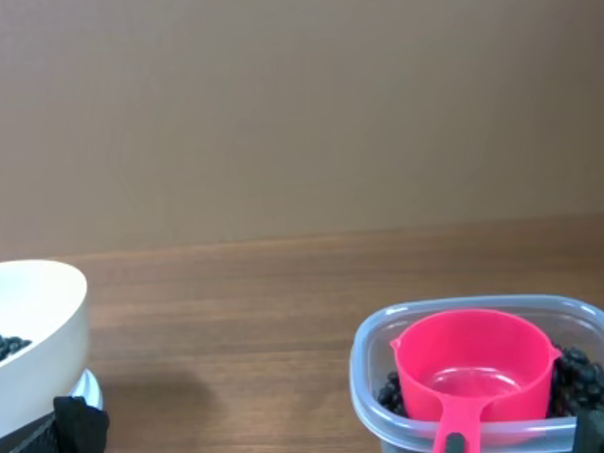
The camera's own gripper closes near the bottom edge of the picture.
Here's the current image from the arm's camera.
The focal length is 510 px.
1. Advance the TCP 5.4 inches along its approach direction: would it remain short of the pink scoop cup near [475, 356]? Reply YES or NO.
YES
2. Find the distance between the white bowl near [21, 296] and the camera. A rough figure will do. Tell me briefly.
Maybe 15 inches.
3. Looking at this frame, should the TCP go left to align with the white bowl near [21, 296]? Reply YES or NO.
YES
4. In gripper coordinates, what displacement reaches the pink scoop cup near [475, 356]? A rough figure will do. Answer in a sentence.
It's 3 inches to the right, 5 inches down and 8 inches forward in the gripper's frame.
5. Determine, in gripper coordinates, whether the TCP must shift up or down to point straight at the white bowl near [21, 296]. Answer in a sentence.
For pointing at the white bowl near [21, 296], the required vertical shift in the tool frame is down.
